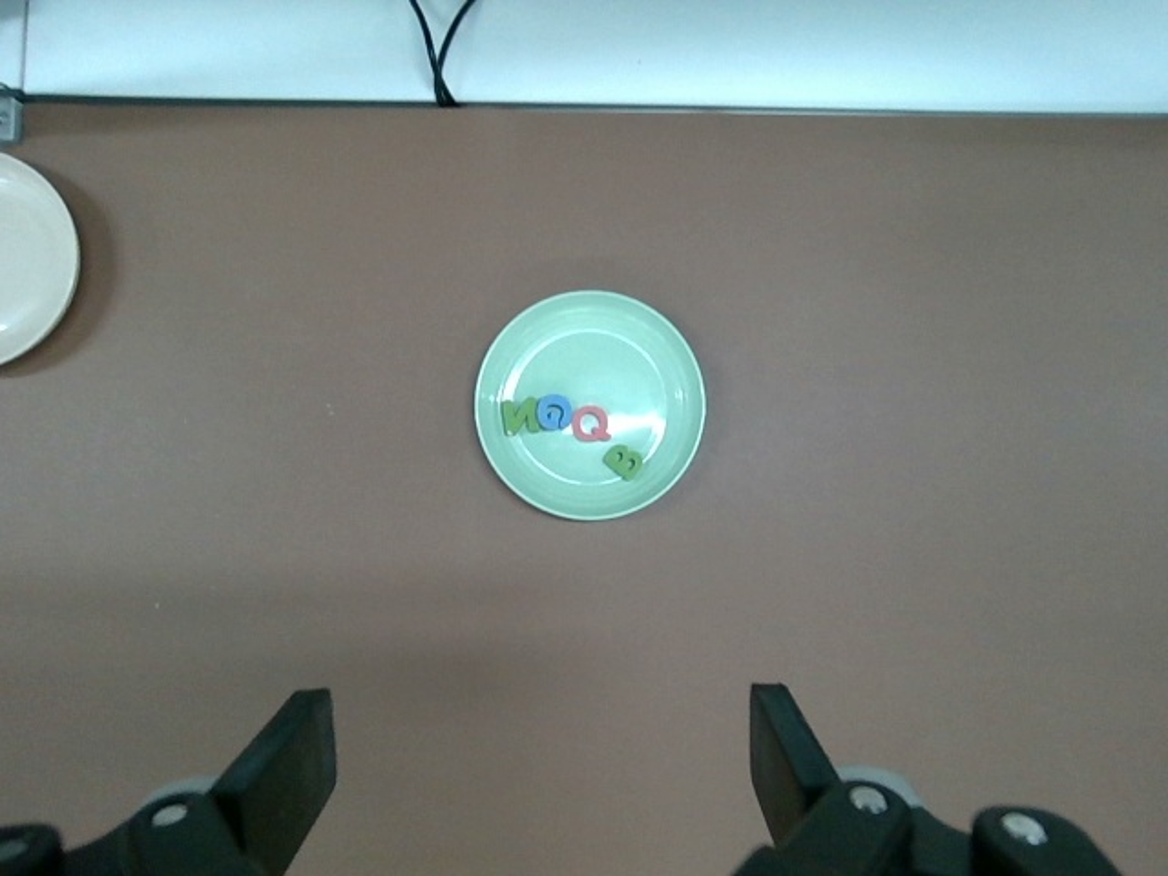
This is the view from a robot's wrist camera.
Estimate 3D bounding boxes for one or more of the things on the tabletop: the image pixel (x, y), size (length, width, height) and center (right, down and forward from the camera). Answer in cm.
green plate: [590, 404], [19.5, 19.4, 1.8], [0.6, -2.9, 62.4] cm

